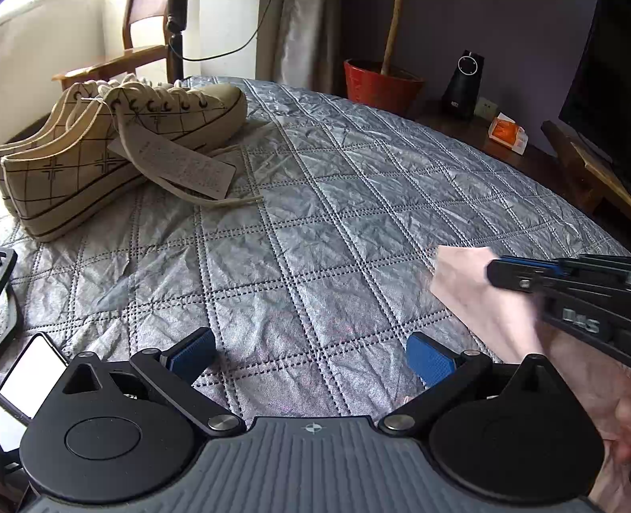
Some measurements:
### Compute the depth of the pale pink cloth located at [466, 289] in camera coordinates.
Approx. 18.1 cm

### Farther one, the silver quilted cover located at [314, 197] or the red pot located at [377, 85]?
The red pot

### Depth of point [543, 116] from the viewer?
Approx. 84.8 cm

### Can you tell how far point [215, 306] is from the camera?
Approx. 16.6 cm

